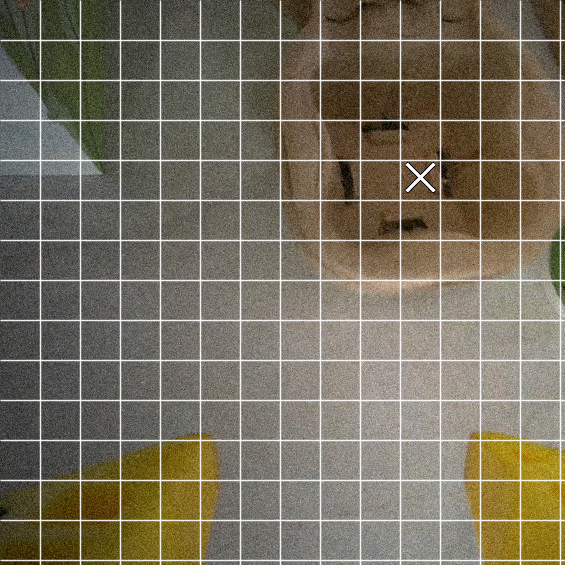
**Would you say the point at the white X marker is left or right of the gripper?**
Right.

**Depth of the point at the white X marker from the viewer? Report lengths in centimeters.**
Approx. 20.6 cm.

